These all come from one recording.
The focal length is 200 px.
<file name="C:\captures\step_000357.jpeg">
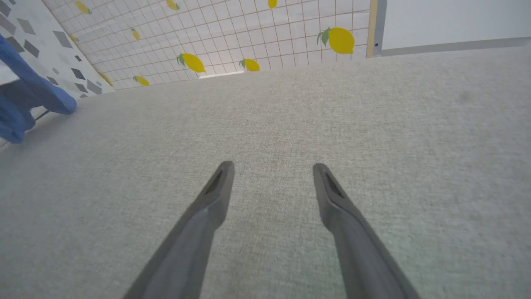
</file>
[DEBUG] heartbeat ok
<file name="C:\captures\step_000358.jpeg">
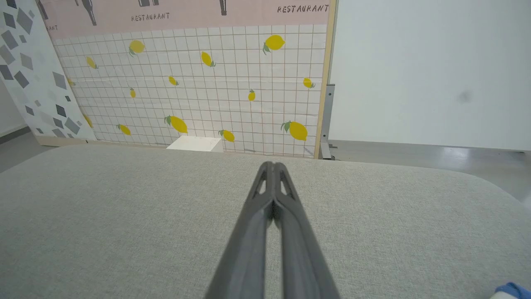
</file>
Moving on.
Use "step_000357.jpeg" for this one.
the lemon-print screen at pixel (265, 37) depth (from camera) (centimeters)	72.8
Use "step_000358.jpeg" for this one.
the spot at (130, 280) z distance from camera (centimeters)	21.5
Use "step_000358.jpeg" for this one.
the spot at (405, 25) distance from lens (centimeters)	81.6
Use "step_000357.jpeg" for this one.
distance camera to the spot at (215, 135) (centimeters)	20.2
